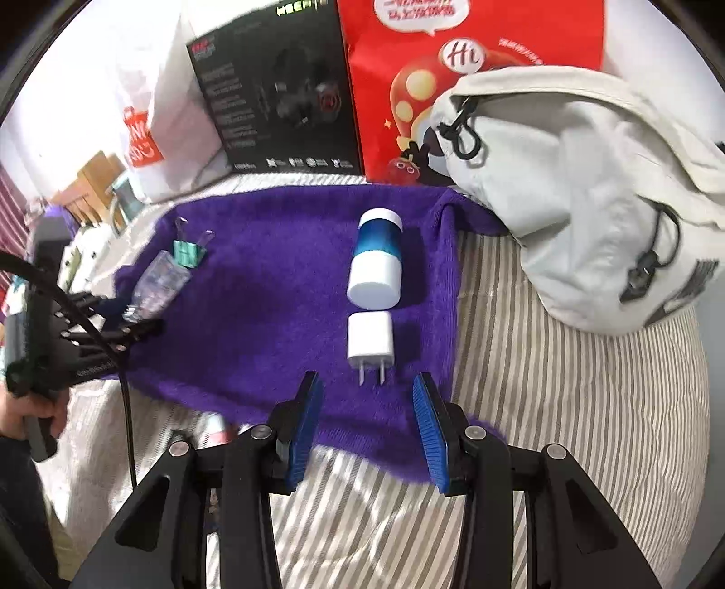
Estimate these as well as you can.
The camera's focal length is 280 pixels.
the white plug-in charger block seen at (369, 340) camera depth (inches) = 6
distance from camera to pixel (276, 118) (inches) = 10
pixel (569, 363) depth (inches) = 7
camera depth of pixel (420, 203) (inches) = 9
